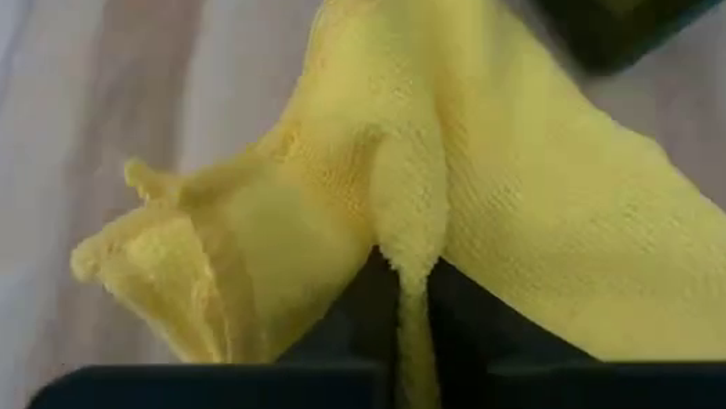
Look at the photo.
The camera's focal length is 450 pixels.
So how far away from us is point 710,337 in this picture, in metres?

0.096 metres.

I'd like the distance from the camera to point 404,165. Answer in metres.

0.095 metres.

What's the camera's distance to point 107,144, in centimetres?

12.6 centimetres.

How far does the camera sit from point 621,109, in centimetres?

12.0 centimetres.

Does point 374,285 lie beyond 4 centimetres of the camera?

Yes.

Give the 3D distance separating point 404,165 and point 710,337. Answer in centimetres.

7.6 centimetres.

